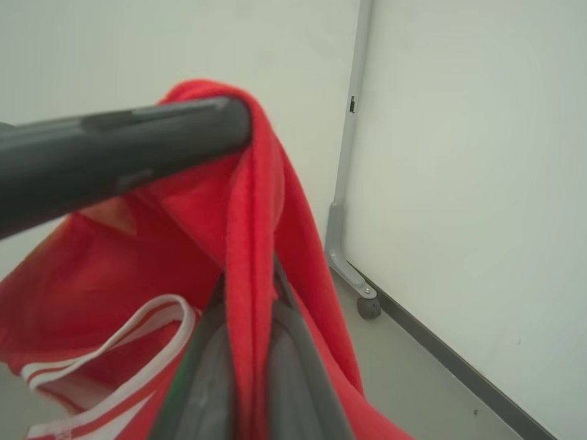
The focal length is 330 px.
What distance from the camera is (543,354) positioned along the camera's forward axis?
55.0 cm

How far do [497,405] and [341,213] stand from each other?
1.788 ft

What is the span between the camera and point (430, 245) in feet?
2.413

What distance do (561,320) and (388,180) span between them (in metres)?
0.436

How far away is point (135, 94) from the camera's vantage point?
23.04 inches

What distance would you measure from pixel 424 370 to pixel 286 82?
0.703 m

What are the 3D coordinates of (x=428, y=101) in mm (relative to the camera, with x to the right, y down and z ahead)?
(267, -234, 692)

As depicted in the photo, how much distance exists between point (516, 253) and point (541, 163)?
15.1cm

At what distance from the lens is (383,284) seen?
0.887m

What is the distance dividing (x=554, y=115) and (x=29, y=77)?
2.645ft

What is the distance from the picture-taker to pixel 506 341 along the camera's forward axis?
1.985 feet

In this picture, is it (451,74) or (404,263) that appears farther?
(404,263)

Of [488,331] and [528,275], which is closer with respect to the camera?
[528,275]

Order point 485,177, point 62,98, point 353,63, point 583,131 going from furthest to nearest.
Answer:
point 353,63 → point 485,177 → point 62,98 → point 583,131

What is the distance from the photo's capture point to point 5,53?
0.478 m

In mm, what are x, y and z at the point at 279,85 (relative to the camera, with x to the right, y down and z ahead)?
(-30, -279, 705)

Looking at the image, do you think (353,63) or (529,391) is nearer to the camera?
(529,391)

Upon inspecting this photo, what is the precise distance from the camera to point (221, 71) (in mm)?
643

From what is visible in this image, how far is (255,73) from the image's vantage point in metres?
0.674

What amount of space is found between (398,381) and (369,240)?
1.190ft

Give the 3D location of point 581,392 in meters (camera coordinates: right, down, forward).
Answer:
(0.453, 0.269, 0.502)

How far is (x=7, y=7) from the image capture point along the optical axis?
462 millimetres

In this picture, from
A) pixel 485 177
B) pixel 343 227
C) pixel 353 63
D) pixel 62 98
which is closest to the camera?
pixel 62 98
